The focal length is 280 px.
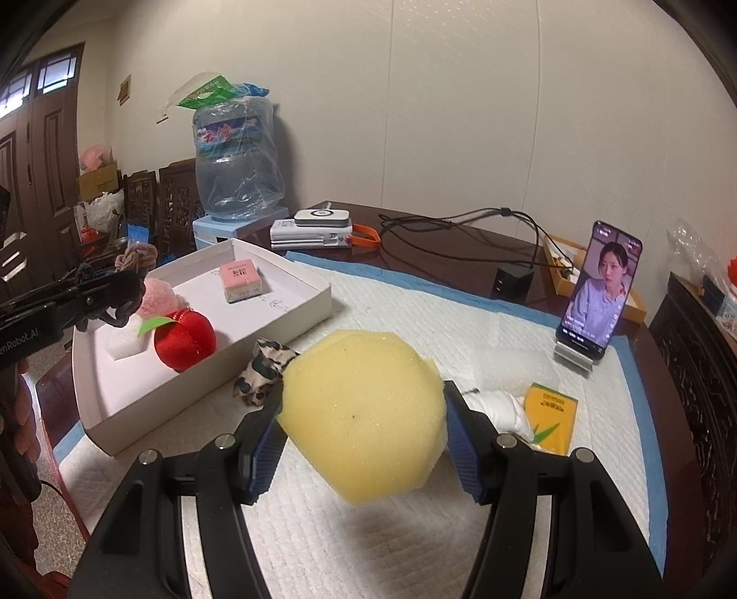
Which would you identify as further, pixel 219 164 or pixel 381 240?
pixel 219 164

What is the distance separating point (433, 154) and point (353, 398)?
0.732 meters

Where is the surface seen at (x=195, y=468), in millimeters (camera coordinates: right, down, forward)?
(-48, 44, 60)

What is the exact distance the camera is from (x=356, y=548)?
0.134 m

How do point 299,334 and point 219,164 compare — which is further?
point 219,164

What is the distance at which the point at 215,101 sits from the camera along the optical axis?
1.784 feet

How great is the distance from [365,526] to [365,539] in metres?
0.010

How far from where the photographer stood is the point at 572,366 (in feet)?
0.887

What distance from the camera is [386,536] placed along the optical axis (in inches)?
5.58

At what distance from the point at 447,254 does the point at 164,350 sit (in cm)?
47.5

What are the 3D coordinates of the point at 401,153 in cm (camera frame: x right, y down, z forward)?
(9.8, -43.3, 68.4)

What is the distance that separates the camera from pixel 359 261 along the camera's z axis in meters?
0.465

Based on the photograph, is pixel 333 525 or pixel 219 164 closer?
pixel 333 525

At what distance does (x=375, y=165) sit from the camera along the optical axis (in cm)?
73.4

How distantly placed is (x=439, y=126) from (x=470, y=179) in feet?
0.529

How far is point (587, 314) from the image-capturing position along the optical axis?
10.55 inches

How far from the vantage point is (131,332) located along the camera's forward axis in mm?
251

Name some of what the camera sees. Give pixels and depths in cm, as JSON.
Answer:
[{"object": "yellow-green scouring sponge", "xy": [549, 417], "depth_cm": 18.6}, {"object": "leopard-print scrunchie", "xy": [262, 371], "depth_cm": 21.9}, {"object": "red plush apple", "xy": [184, 339], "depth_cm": 22.6}, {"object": "white mat", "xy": [369, 544], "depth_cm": 13.7}, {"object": "big yellow sponge", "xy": [365, 414], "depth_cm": 9.1}, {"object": "black charger", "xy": [513, 278], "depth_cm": 37.6}]
